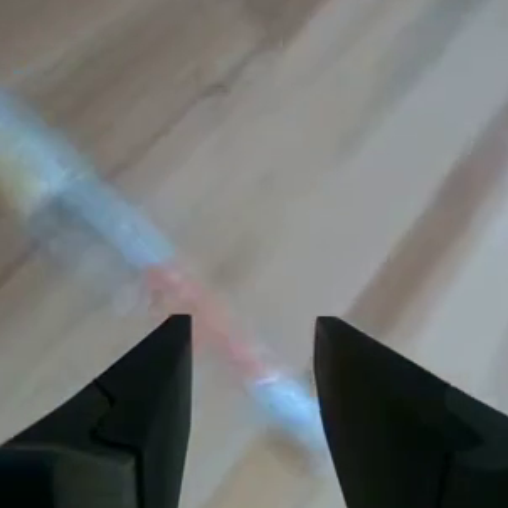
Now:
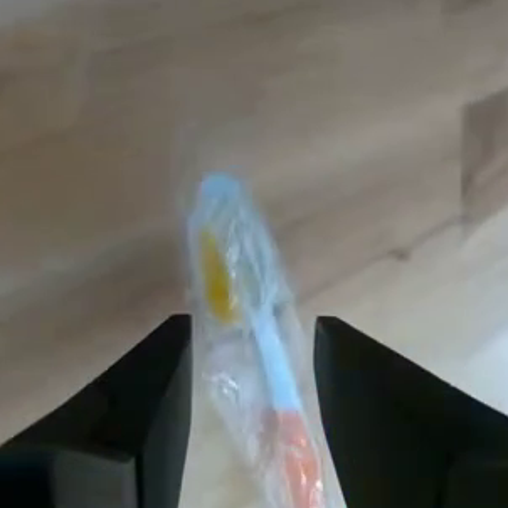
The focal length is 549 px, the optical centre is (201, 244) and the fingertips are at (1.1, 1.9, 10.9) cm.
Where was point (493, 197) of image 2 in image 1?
[291, 15]
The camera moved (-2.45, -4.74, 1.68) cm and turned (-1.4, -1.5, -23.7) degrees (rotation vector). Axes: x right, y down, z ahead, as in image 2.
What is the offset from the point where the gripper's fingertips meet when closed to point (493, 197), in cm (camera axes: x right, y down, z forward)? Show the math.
Same point in image 1: (291, 15)
Lens distortion: small
With the camera's turn undone = (291, 15) rotated by (1.4, 1.5, 23.7) degrees = (395, 57)
Shift in y = 57 - 197 = -140 px
Pixels from centre = 57 - 244 = -187 px
Depth = (focal length * move down - pixels from centre * move ahead) / shift = (549 * (-4.74) - (-187) * 1.68) / (-140) = (-2602.26 - (-314.16)) / (-140) = -2288.1 / (-140) = 16.3 cm
Right of the camera = (x - centre x) * depth / focal length = (493 - 201) * 16.3 / 549 = 8.7 cm
Down from the camera = (y - centre y) * depth / focal length = (197 - 244) * 16.3 / 549 = -1.4 cm
From the fingertips = (right, down, depth) - fingertips = (8.7, -1.4, 16.3) - (1.1, 1.9, 10.9) = (7.6, -3.3, 5.4) cm
Between the fingers? no
